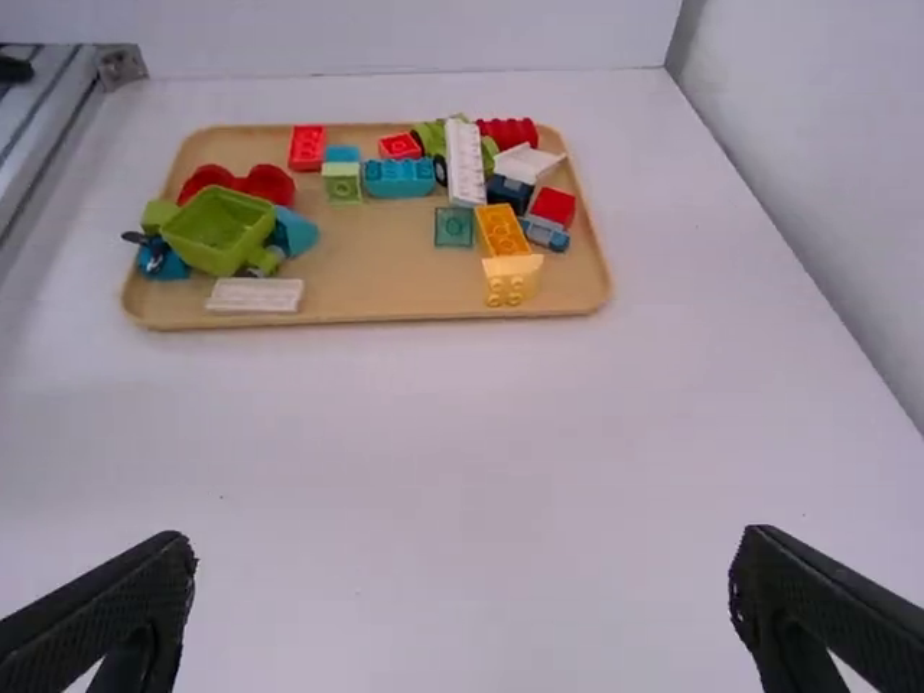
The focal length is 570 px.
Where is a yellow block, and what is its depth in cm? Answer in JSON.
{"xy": [511, 275], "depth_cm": 42.5}
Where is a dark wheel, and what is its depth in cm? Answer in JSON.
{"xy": [441, 172], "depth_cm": 52.8}
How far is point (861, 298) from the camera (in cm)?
46.8
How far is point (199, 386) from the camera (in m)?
0.391
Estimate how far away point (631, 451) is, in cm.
37.4
